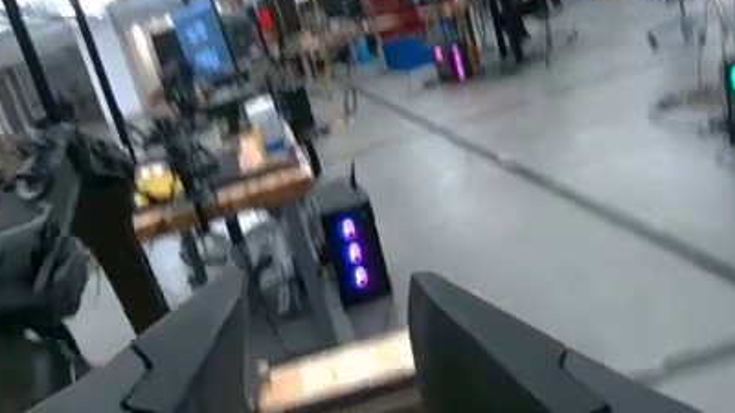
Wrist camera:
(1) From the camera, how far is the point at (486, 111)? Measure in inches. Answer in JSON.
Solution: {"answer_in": 224.9}
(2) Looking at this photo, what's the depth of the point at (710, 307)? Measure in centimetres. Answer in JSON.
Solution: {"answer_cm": 228.1}
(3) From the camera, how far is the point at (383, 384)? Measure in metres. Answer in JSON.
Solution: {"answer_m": 0.772}
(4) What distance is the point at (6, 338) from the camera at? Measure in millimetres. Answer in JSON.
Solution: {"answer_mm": 261}
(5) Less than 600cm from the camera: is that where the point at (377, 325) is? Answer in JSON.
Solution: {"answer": true}
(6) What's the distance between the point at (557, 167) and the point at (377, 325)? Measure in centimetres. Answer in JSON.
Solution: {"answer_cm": 188.6}
